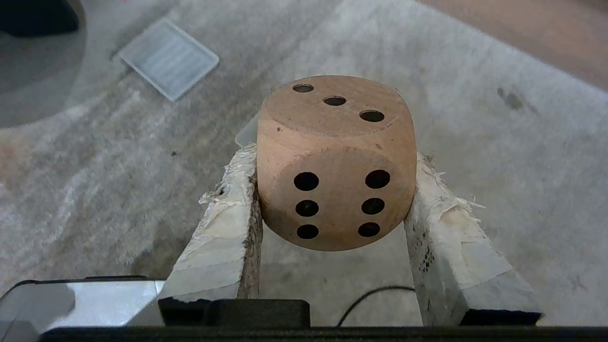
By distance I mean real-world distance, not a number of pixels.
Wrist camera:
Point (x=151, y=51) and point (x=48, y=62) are thirty-three centimetres apart.
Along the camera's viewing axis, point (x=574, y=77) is seventy-six centimetres out.
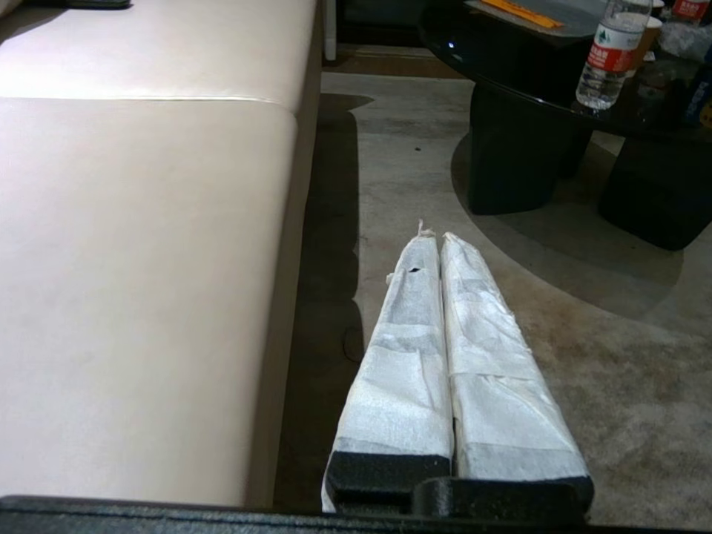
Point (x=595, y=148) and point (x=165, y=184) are one hundred forty centimetres apart.
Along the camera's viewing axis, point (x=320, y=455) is seventy-six centimetres out.
